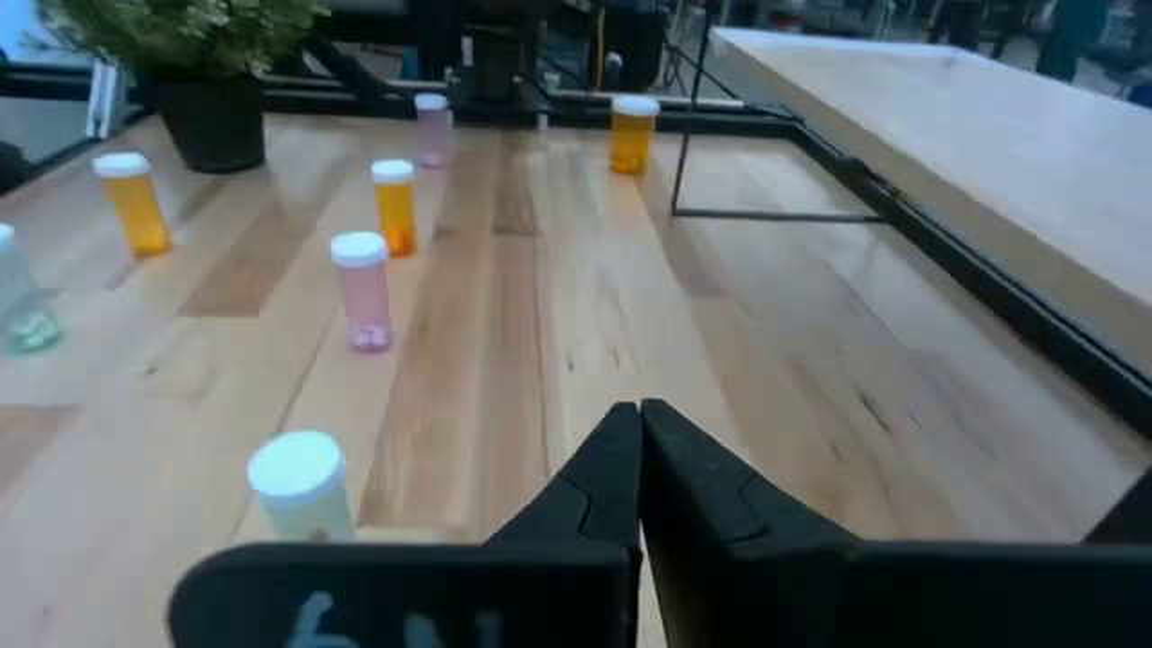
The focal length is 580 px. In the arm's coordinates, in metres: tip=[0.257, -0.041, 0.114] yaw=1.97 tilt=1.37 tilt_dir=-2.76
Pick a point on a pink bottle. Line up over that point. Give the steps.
Pink bottle: at (357, 245)
Going straight down, the gripper lands: below the picture
Offset right in the picture ≈ -0.120 m
Offset up in the picture ≈ 0.185 m
Picture right, in the arm's axes = (cos(yaw), sin(yaw)) = (cos(1.97), sin(1.97)) = (-0.389, 0.921)
Picture up, in the arm's axes = (-sin(yaw), cos(yaw)) = (-0.921, -0.389)
Move = offset right × picture right + offset up × picture up = -0.120 × (-0.389, 0.921) + 0.185 × (-0.921, -0.389) = (-0.124, -0.182) m
Target = tip + move = (0.257, -0.041) + (-0.124, -0.182) = (0.133, -0.223) m
Length of the move = √((-0.124)² + (-0.182)²) = 0.220 m
Lined up to begin with (within 0.02 m)? 0.220 ≥ 0.02, so no
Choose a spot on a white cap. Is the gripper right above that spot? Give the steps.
White cap: at (297, 461)
Going straight down, the gripper lands: below the picture
Offset right in the picture ≈ -0.093 m
Offset up in the picture ≈ 0.046 m
Picture right, in the arm's axes = (cos(yaw), sin(yaw)) = (cos(1.97), sin(1.97)) = (-0.389, 0.921)
Picture up, in the arm's axes = (-sin(yaw), cos(yaw)) = (-0.921, -0.389)
Move = offset right × picture right + offset up × picture up = -0.093 × (-0.389, 0.921) + 0.046 × (-0.921, -0.389) = (-0.006, -0.104) m
Target = tip + move = (0.257, -0.041) + (-0.006, -0.104) = (0.251, -0.145) m
Length of the move = √((-0.006)² + (-0.104)²) = 0.104 m
Lined up (within 0.02 m)? 0.104 ≥ 0.02, so no
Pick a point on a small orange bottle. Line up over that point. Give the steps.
Small orange bottle: at (393, 171)
Going straight down, the gripper lands: below the picture
Offset right in the picture ≈ -0.131 m
Offset up in the picture ≈ 0.289 m
Picture right, in the arm's axes = (cos(yaw), sin(yaw)) = (cos(1.97), sin(1.97)) = (-0.389, 0.921)
Picture up, in the arm's axes = (-sin(yaw), cos(yaw)) = (-0.921, -0.389)
Move = offset right × picture right + offset up × picture up = -0.131 × (-0.389, 0.921) + 0.289 × (-0.921, -0.389) = (-0.215, -0.233) m
Target = tip + move = (0.257, -0.041) + (-0.215, -0.233) = (0.042, -0.274) m
Length of the move = √((-0.215)² + (-0.233)²) = 0.317 m
Lined up to begin with (within 0.02 m)? 0.317 ≥ 0.02, so no
